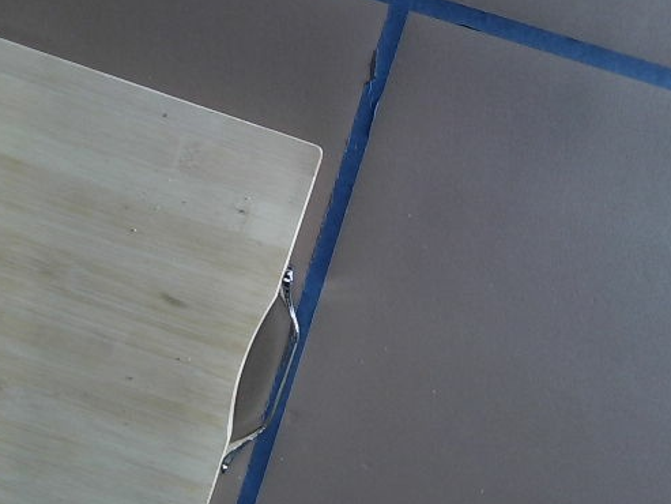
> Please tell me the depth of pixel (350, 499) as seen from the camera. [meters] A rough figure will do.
0.35
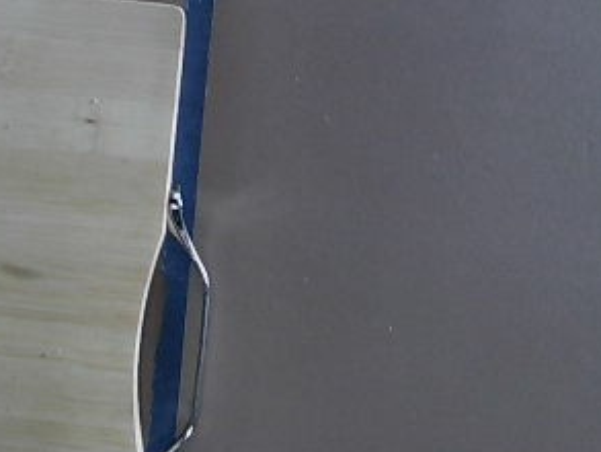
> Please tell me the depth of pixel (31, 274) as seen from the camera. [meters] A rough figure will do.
0.33
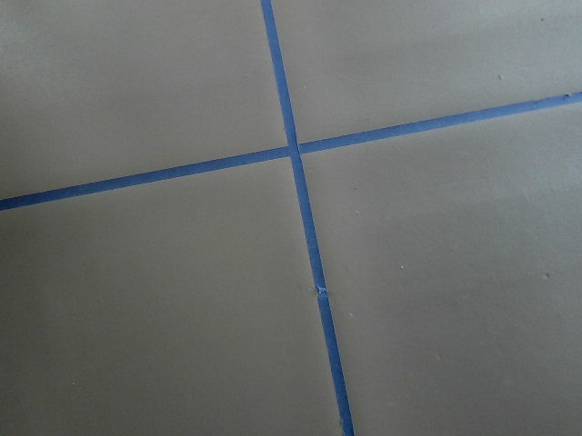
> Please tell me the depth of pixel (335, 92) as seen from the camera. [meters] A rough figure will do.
0.39
